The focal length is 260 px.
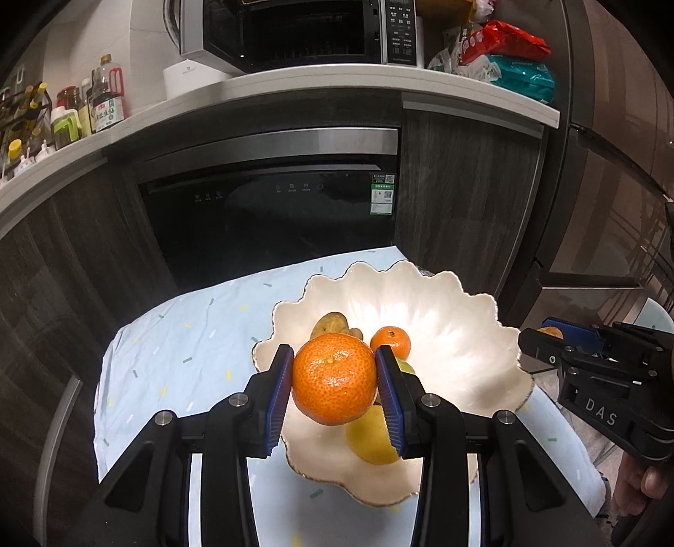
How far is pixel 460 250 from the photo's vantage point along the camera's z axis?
54.2 centimetres

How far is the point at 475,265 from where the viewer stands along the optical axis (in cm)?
56.6

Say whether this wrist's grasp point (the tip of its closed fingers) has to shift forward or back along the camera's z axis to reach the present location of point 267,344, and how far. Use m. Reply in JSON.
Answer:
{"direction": "forward", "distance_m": 0.125}

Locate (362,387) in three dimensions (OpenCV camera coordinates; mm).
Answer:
(13, 44, 106)

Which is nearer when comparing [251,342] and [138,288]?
[251,342]

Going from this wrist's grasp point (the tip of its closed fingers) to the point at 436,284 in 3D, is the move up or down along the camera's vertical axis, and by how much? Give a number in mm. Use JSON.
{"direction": "up", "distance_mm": 38}

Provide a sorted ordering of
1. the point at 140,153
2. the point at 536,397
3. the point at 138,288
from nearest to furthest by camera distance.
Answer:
the point at 536,397, the point at 140,153, the point at 138,288

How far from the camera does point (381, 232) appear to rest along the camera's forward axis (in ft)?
1.731

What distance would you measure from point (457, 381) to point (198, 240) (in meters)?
0.600

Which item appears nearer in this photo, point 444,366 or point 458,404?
point 458,404

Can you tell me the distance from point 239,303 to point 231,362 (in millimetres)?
108

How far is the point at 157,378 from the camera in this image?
273mm

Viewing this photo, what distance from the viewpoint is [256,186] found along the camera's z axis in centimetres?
47.0

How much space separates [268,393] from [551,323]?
0.662ft

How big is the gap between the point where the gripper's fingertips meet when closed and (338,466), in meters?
0.132

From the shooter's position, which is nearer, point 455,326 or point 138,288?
point 455,326

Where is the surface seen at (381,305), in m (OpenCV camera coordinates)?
(0.063, 0.025, 0.341)

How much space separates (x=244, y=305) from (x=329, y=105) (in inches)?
14.28

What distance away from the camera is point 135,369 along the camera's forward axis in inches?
10.89

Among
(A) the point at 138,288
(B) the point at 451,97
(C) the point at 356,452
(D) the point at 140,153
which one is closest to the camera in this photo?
(C) the point at 356,452

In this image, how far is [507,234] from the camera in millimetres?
500

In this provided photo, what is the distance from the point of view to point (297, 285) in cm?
41.0

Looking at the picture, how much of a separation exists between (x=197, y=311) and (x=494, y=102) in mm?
613

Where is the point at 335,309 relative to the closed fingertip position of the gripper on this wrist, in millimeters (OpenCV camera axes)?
(3, -6, 196)

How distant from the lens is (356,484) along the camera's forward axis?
0.517 ft

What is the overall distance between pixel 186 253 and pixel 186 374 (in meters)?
0.409

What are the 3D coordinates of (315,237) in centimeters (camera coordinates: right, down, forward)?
(-3.9, -10.5, 54.8)
